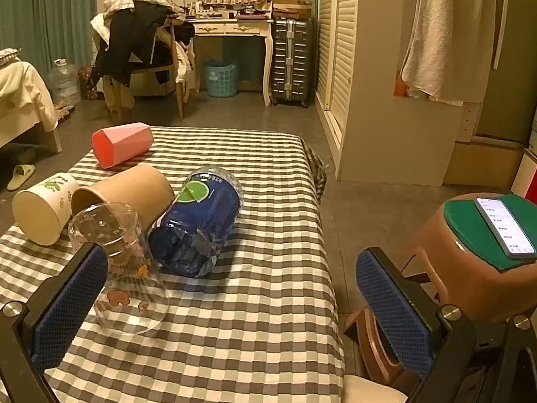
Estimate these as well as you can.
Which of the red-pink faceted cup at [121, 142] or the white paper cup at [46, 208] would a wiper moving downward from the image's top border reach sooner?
the red-pink faceted cup
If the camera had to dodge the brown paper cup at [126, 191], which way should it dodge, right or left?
right
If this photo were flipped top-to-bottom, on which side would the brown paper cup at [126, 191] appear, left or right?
left
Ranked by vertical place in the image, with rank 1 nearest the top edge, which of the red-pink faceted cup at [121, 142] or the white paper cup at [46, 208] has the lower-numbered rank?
the red-pink faceted cup
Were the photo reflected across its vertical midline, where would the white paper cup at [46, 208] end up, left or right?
right
